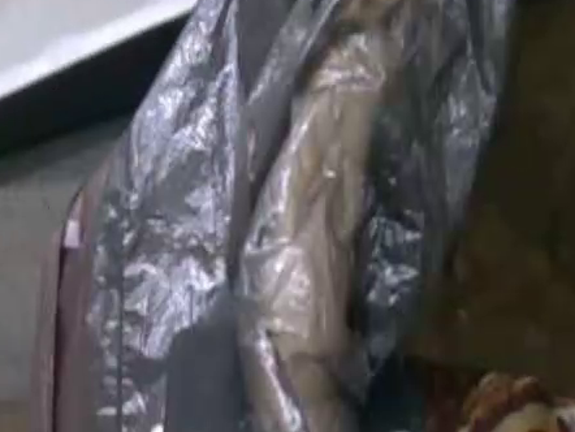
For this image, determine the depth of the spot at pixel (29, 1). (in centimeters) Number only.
30.4
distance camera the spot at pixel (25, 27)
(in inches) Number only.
12.1
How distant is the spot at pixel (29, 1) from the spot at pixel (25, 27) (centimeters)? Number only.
1.0
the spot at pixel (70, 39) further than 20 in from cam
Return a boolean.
false
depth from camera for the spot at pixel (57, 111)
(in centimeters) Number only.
37.6
